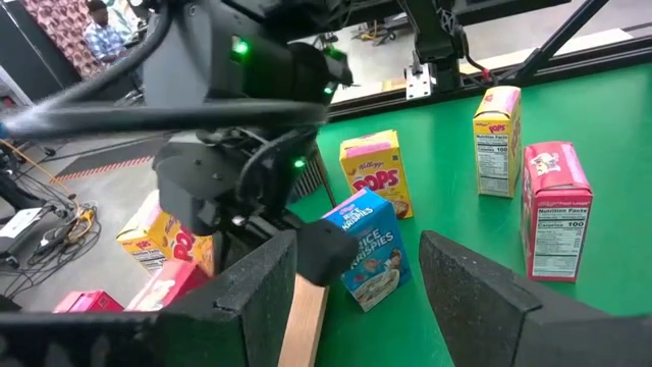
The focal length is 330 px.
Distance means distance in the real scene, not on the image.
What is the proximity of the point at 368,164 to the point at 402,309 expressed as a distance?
17.0 cm

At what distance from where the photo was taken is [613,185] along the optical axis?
1.302ft

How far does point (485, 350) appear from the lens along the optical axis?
0.07 m

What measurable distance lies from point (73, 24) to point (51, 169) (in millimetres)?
2283

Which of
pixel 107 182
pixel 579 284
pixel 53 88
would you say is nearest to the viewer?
pixel 579 284

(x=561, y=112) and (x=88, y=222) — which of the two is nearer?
(x=561, y=112)

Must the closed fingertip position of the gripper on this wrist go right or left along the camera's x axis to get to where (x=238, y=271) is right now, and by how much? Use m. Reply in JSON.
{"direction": "left", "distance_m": 0.031}

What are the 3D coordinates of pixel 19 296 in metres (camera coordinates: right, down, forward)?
(-2.015, 0.715, 2.133)

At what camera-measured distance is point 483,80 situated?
655mm

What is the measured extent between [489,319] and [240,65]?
154 mm

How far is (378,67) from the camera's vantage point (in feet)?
10.31

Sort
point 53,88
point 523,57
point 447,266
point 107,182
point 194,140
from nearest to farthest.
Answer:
point 447,266, point 194,140, point 523,57, point 107,182, point 53,88

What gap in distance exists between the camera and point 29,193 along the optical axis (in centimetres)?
289.9

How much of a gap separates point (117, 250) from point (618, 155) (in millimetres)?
2550

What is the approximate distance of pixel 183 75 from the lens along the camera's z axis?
163 millimetres

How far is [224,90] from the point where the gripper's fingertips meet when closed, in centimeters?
10.6

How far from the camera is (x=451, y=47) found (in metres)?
0.59

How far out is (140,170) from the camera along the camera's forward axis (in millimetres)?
3072

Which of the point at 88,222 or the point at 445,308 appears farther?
the point at 88,222

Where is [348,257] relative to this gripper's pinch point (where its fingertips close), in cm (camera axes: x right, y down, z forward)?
(0.4, 3.2, 12.9)

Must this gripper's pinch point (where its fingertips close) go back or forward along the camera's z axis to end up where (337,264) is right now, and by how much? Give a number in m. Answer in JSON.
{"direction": "forward", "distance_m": 0.118}

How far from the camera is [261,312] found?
7.1 centimetres

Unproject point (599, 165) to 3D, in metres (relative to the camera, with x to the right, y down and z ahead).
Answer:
(0.353, -0.027, 0.425)

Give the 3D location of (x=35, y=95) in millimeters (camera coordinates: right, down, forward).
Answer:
(-3818, -1184, 4244)

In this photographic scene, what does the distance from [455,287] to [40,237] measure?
347.2cm

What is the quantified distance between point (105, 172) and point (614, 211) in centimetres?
391.3

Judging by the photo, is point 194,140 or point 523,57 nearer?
point 194,140
